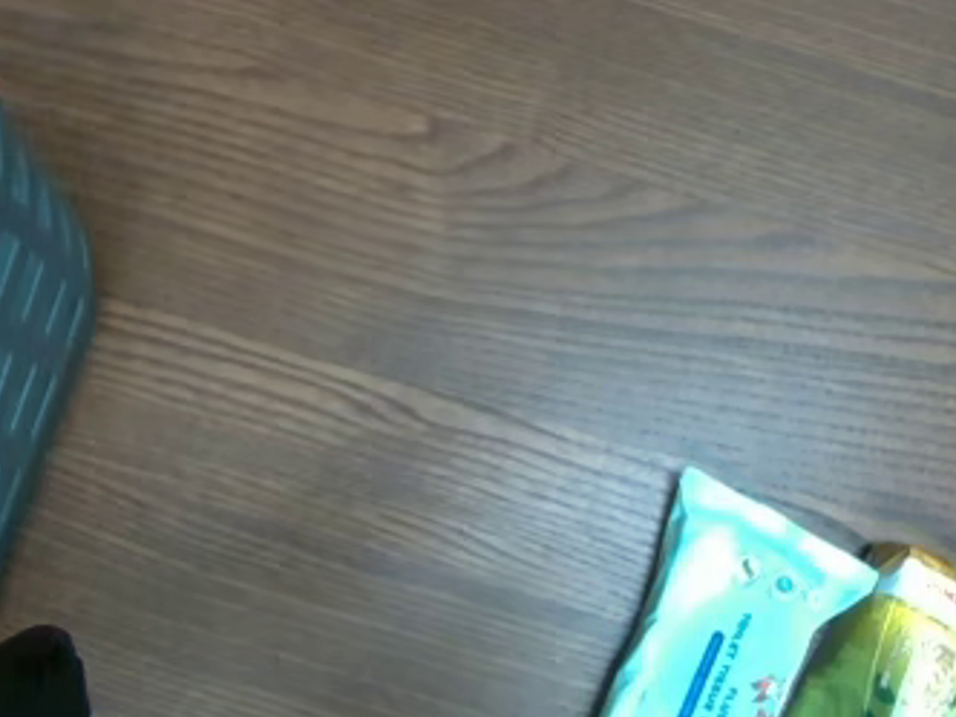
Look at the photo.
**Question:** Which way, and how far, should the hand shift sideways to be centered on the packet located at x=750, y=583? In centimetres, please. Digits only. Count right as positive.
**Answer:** 7.5

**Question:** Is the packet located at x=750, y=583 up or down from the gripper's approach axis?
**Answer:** down

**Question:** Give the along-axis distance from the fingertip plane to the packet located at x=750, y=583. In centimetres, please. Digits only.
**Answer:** 22.4

